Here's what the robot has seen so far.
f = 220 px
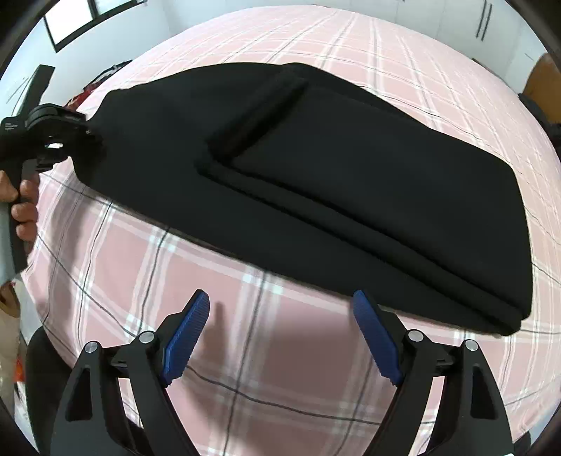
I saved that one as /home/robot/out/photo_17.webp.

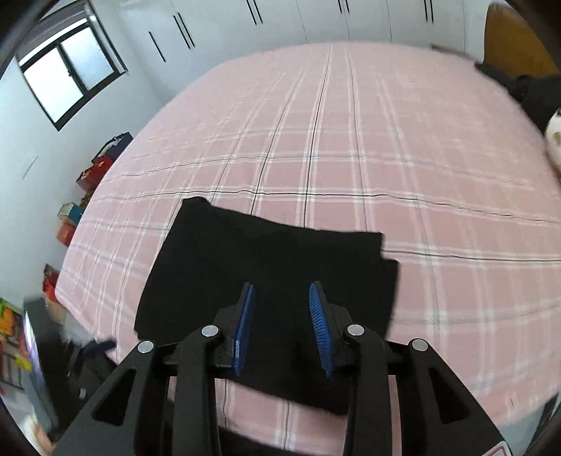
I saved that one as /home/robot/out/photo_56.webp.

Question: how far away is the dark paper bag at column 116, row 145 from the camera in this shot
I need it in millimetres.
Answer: 1283mm

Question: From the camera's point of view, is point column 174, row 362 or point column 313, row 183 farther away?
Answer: point column 313, row 183

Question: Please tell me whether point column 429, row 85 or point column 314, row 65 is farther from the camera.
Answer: point column 314, row 65

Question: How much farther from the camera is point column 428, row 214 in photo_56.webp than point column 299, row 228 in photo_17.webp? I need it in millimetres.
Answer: 103mm

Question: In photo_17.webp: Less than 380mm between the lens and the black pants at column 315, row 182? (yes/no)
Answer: yes

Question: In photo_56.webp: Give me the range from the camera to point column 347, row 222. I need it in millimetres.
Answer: 281mm

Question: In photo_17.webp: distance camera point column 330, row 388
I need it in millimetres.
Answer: 115mm

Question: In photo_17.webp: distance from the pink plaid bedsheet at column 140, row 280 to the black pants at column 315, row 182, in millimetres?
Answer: 159mm

